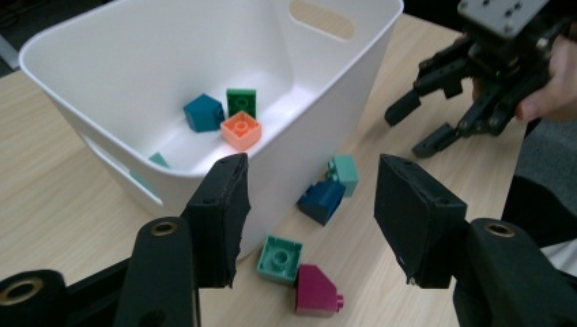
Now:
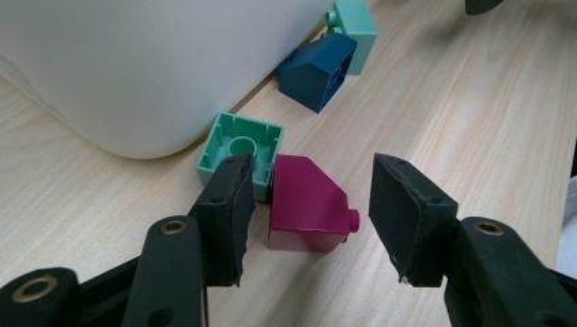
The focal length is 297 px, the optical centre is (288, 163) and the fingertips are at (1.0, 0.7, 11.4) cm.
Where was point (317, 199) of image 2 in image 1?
[320, 289]
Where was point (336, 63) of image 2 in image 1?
[334, 198]
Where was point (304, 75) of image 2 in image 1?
[315, 202]
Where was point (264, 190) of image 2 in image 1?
[293, 282]
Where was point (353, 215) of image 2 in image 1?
[339, 299]
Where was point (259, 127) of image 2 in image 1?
[289, 244]
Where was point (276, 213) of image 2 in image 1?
[300, 297]
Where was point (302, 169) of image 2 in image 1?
[313, 273]
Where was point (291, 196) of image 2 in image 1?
[307, 288]
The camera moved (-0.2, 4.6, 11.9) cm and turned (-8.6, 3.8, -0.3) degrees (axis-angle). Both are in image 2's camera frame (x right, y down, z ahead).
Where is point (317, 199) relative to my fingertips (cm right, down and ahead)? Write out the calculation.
Same point in image 1: (320, 289)
Lens distortion: small
Corrected for the turn = (320, 289) rotated by (8.6, -3.8, 0.3) degrees = (299, 239)
Shift in y = 239 − 199 = 40 px
Pixels from centre = 239 − 163 = 76 px
Depth = (focal length × move down − pixels from centre × move ahead) ÷ shift = (297 × 4.6 − 76 × 11.9) ÷ 40 = (1366.2 − 904.4) ÷ 40 = 461.8 ÷ 40 = 11.5 cm
Right of the camera = (x − centre x) × depth ÷ focal length = (317 − 288) × 11.5 ÷ 297 = 1.1 cm
Down from the camera = (y − centre y) × depth ÷ focal length = (199 − 163) × 11.5 ÷ 297 = 1.4 cm
Offset = (right, down, depth) − fingertips = (1.1, 1.4, 11.5) − (1.0, 0.7, 11.4) = (0.1, 0.7, 0.1) cm
Would the fingertips close on that exact spot? yes
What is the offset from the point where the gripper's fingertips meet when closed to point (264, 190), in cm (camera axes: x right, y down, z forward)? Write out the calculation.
Same point in image 1: (293, 282)
Lens distortion: small
Corrected for the turn = (293, 282) rotated by (8.6, -3.8, 0.3) degrees = (273, 233)
Shift in y = 233 − 190 = 43 px
Pixels from centre = 233 − 163 = 70 px
Depth = (focal length × move down − pixels from centre × move ahead) ÷ shift = (297 × 4.6 − 70 × 11.9) ÷ 43 = (1366.2 − 833) ÷ 43 = 533.2 ÷ 43 = 12.4 cm
Right of the camera = (x − centre x) × depth ÷ focal length = (264 − 288) × 12.4 ÷ 297 = -1.0 cm
Down from the camera = (y − centre y) × depth ÷ focal length = (190 − 163) × 12.4 ÷ 297 = 1.1 cm
Offset = (right, down, depth) − fingertips = (-1.0, 1.1, 12.4) − (1.0, 0.7, 11.4) = (-2.0, 0.4, 1.0) cm
Would the fingertips close on that exact spot? maybe
